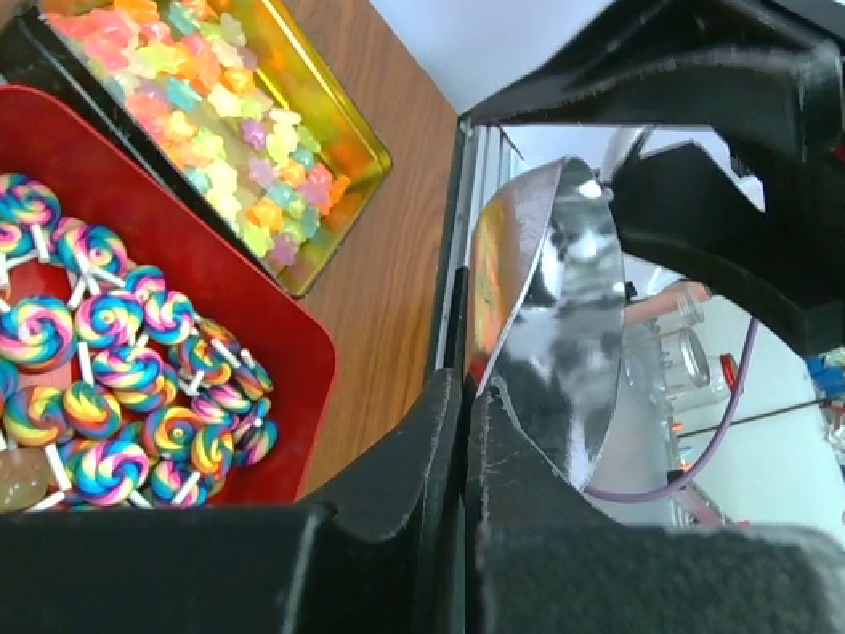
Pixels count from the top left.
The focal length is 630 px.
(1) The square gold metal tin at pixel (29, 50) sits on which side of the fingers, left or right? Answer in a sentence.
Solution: In this image, the square gold metal tin sits on the gripper's left.
